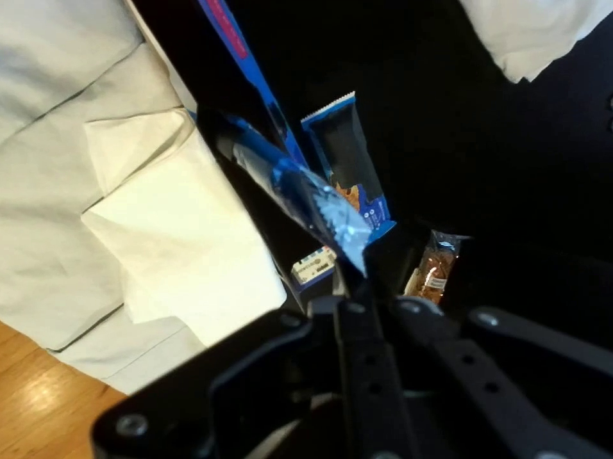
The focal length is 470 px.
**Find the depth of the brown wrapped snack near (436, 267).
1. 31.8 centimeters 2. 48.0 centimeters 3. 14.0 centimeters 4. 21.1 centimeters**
2

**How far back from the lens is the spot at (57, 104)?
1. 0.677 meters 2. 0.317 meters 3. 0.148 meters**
2

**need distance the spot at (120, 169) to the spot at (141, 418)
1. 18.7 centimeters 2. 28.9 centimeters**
2

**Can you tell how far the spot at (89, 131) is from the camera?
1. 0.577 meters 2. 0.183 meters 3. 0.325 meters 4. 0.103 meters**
3

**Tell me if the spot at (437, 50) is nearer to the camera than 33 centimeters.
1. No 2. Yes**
1

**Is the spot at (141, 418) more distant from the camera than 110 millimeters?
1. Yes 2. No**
2

